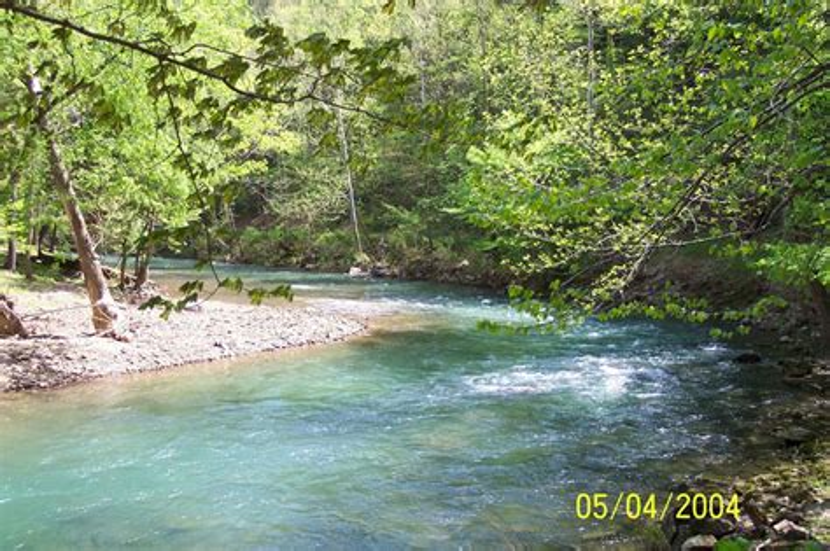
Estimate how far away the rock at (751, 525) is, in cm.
584.4
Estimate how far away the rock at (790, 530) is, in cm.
545.3
